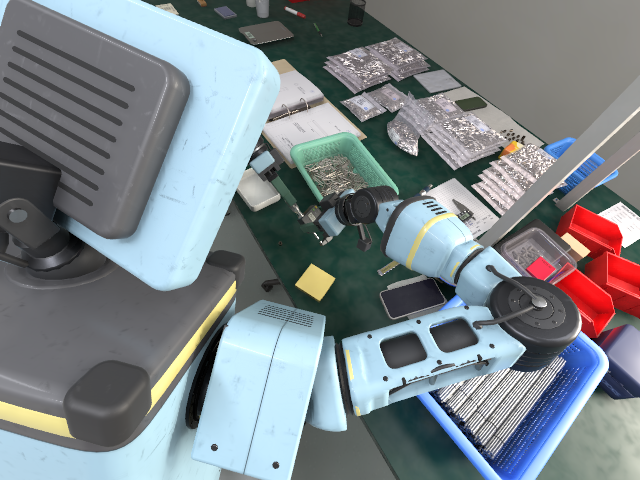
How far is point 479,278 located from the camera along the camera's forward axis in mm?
415

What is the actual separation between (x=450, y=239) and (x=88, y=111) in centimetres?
44.7

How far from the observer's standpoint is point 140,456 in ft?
0.853

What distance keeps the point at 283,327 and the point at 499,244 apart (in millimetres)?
725

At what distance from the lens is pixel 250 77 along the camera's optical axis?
239mm

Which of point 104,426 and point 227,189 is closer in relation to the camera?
point 104,426

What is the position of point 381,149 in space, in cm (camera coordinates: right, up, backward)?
(22.2, 32.6, -109.9)

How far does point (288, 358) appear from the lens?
0.305 metres

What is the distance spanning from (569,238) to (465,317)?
2.414 ft

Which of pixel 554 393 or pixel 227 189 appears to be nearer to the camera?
pixel 227 189

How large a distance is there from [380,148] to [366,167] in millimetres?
161

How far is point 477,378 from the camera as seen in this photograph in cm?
64.3

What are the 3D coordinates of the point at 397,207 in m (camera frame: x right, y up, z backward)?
(0.125, 0.053, -0.493)

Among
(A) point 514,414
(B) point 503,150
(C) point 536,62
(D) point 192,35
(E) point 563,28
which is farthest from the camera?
(C) point 536,62

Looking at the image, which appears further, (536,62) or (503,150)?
(536,62)

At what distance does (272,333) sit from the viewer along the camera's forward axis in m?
0.318

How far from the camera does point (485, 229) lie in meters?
0.939

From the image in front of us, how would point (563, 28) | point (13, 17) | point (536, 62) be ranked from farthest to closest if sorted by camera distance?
point (536, 62) > point (563, 28) > point (13, 17)

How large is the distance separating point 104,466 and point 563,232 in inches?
44.91

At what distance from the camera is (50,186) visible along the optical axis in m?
0.261

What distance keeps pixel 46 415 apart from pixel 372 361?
0.958 feet

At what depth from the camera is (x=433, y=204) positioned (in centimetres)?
50.5

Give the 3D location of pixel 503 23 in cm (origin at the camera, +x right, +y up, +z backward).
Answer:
(101.5, 119.7, -168.7)
